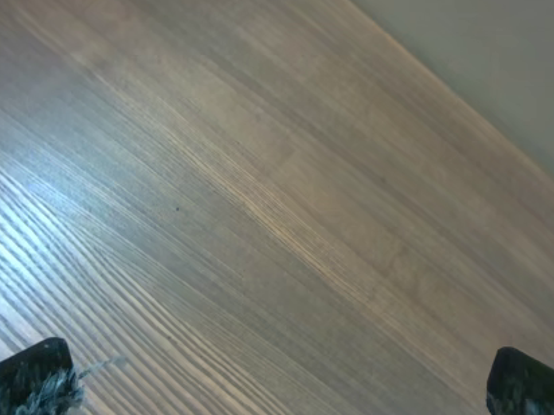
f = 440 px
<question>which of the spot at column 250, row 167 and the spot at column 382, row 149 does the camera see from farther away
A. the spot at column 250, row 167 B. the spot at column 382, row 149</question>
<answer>B</answer>
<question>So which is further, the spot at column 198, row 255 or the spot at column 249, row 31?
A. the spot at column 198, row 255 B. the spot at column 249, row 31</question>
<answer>B</answer>
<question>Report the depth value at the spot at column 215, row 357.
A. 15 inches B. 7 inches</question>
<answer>A</answer>
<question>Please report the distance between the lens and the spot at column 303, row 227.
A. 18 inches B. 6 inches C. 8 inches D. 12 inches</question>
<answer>A</answer>
